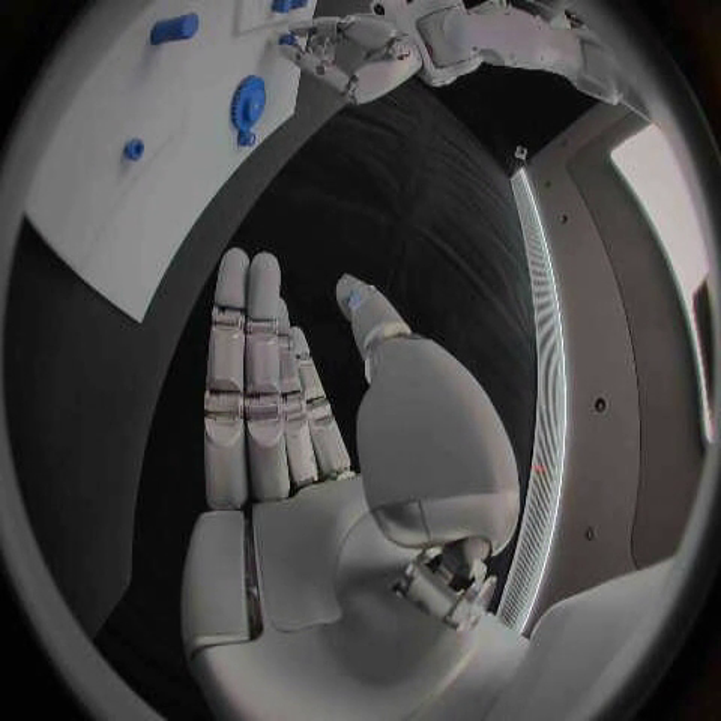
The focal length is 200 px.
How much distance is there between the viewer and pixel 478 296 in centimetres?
108.3

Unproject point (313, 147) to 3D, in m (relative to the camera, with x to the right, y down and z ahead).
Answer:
(-0.211, -0.853, 0.795)

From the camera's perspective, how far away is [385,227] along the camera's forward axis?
877 mm

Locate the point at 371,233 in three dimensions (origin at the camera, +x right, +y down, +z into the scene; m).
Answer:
(0.074, -0.454, 0.843)

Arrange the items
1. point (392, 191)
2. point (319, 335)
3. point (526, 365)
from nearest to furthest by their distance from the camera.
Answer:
point (319, 335)
point (392, 191)
point (526, 365)

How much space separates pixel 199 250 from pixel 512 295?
1.842 m

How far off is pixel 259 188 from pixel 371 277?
0.548m

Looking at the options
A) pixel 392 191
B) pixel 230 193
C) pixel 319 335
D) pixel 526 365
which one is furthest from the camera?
pixel 526 365

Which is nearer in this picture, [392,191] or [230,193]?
[230,193]

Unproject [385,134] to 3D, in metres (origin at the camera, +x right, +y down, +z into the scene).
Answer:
(0.199, -1.196, 1.017)

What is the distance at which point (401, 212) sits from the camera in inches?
36.85

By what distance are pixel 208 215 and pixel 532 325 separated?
83.65 inches

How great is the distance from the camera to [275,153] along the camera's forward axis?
0.312m

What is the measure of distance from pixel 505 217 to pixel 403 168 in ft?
4.498

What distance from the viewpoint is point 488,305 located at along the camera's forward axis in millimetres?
1117

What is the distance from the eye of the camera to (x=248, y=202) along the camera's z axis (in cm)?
31.6

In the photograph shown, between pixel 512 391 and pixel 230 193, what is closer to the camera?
pixel 230 193

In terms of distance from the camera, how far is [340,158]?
842mm

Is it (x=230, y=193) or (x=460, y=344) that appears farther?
(x=460, y=344)

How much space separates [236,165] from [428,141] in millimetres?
1729

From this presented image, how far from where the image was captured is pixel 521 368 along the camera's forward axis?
1.196m

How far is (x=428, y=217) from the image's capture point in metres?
1.015

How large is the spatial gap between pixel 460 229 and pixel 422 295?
62.3cm
